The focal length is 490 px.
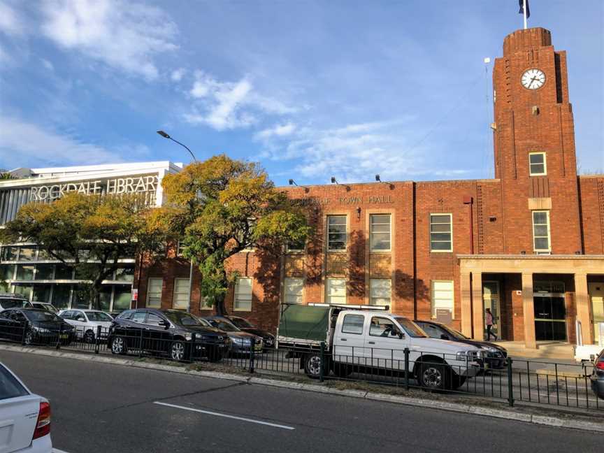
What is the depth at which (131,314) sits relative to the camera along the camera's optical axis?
56.3 ft

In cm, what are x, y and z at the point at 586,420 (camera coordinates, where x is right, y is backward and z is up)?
(500, -857, -341)

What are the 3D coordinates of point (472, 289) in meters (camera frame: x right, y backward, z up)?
(8.38, -23.89, -3.10)

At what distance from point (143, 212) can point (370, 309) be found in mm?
20202

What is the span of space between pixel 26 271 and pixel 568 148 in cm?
4173

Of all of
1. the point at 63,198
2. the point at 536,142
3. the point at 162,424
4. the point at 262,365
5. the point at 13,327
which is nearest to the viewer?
the point at 162,424

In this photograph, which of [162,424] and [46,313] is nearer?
[162,424]

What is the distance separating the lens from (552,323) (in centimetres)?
2502

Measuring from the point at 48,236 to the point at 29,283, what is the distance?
14.1m

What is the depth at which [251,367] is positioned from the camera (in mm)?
12828

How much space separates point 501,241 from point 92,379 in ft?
71.8

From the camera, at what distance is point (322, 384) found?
1148 centimetres

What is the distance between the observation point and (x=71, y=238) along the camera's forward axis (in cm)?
3034

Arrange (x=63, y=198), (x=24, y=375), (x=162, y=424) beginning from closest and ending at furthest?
(x=162, y=424), (x=24, y=375), (x=63, y=198)

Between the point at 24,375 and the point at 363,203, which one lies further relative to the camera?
the point at 363,203

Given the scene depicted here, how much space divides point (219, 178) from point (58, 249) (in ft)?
44.9

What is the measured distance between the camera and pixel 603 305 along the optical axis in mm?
24656

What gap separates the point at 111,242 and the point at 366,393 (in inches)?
973

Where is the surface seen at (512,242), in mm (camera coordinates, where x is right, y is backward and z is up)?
(11263, -26047, -878)

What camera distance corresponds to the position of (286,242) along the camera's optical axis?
26.6 m

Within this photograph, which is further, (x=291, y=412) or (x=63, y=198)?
(x=63, y=198)

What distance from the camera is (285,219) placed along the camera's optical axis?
2389 centimetres

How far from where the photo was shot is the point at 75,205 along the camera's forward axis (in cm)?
3075
